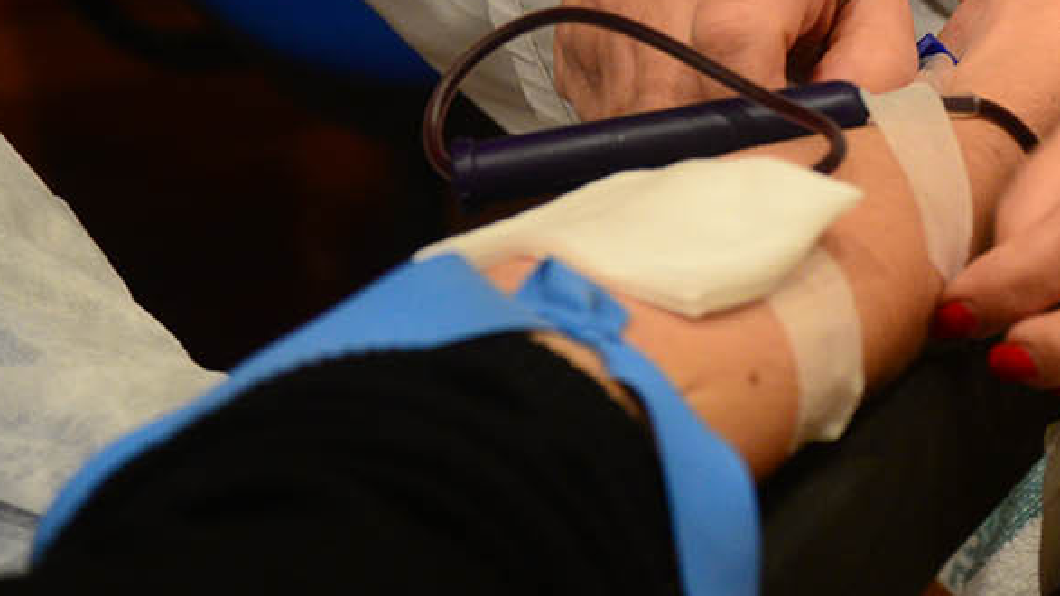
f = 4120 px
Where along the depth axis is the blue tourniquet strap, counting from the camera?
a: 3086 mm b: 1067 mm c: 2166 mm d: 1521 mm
b
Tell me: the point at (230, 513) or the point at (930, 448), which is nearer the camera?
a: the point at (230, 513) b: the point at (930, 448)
a
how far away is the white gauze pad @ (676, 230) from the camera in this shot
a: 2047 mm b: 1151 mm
b
